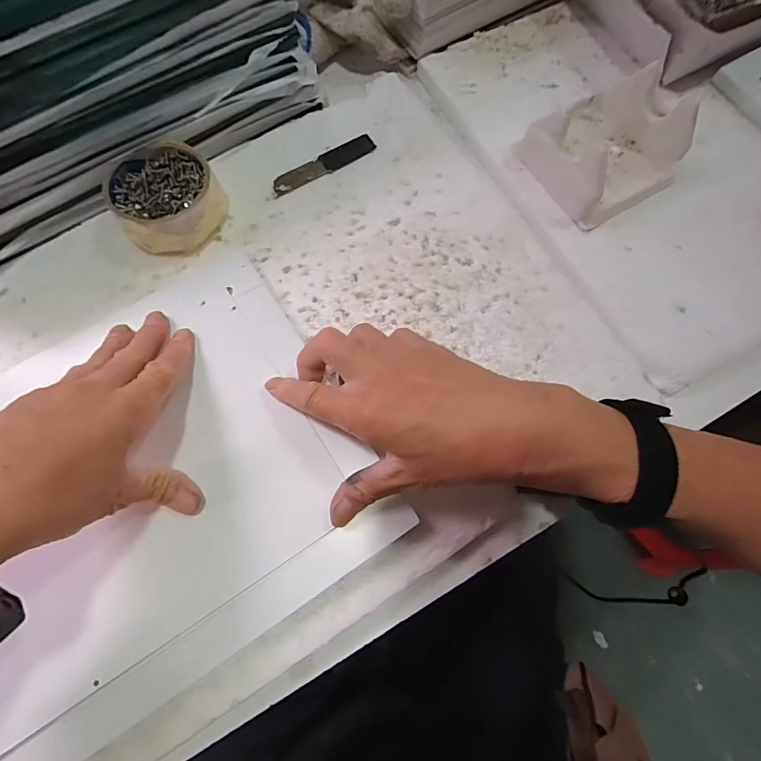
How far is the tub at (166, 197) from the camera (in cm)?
34.9
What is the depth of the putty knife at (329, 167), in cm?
38.3
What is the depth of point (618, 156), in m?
0.332
